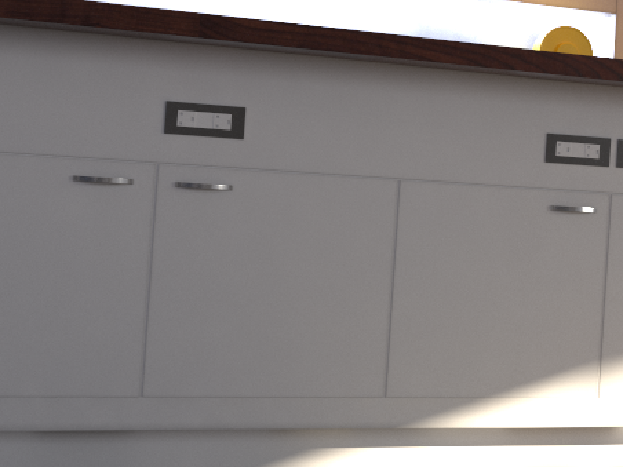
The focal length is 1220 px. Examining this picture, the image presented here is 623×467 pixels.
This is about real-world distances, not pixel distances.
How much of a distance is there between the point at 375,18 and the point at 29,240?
132 inches

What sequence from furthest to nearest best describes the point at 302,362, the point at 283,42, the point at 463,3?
the point at 463,3
the point at 302,362
the point at 283,42

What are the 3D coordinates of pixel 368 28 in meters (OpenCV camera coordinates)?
(0.26, -0.95, 5.63)

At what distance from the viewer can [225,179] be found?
262cm

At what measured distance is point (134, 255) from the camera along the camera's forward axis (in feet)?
8.50

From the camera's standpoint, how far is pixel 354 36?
8.33ft

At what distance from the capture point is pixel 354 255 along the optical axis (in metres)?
2.69

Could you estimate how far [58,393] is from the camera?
2.58 meters

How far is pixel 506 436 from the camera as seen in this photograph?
9.31 ft

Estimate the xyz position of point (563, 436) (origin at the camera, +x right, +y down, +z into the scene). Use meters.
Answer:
(0.60, 0.48, 2.87)

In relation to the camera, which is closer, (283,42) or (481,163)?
(283,42)

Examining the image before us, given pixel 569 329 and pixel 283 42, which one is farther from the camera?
pixel 569 329

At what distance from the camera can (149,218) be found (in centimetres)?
259

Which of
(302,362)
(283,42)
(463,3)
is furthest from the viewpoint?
(463,3)

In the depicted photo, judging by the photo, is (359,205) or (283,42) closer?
(283,42)

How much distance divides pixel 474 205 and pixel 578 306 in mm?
348

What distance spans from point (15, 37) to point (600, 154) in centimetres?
129

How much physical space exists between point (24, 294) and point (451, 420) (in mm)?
949

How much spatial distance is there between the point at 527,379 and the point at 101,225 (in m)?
1.00

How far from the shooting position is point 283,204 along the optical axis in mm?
2649

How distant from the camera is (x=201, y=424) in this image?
104 inches

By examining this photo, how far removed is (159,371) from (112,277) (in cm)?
22

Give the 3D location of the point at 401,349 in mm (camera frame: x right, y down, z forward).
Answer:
(200, 256, 2717)
